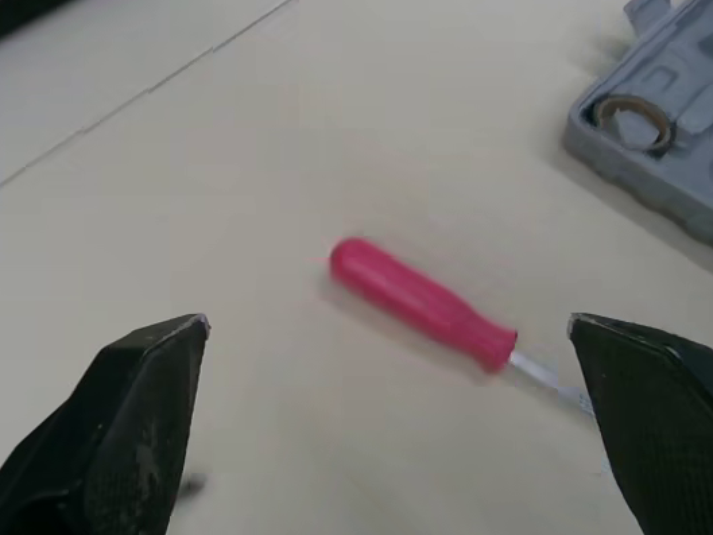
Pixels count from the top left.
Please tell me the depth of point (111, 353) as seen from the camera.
Depth: 74 millimetres.

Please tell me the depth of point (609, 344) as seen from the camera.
Depth: 89 millimetres.

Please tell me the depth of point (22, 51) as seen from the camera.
Depth: 323 millimetres.

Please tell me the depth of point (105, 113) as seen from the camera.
Depth: 302 millimetres.

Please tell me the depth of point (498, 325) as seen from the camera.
Depth: 238 millimetres.

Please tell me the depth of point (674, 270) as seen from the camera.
Depth: 254 millimetres.

